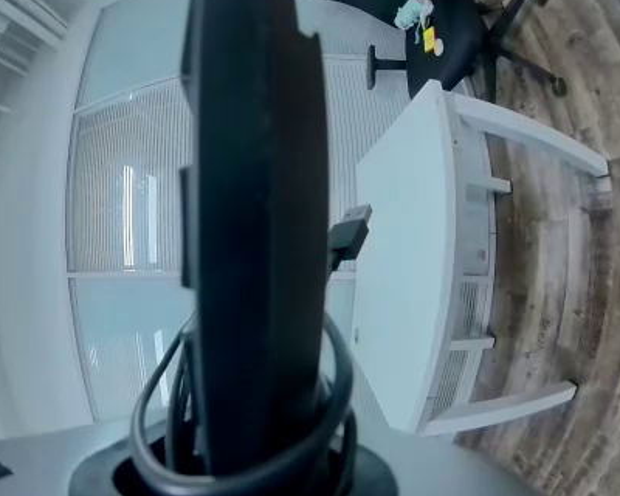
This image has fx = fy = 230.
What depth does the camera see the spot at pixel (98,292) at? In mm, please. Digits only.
925
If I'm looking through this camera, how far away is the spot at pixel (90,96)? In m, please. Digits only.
0.931
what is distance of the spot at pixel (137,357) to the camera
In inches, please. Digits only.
36.7
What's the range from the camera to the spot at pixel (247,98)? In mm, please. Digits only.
42
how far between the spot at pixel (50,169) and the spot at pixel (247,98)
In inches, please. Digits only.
72.2
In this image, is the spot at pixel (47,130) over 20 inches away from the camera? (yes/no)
Yes.
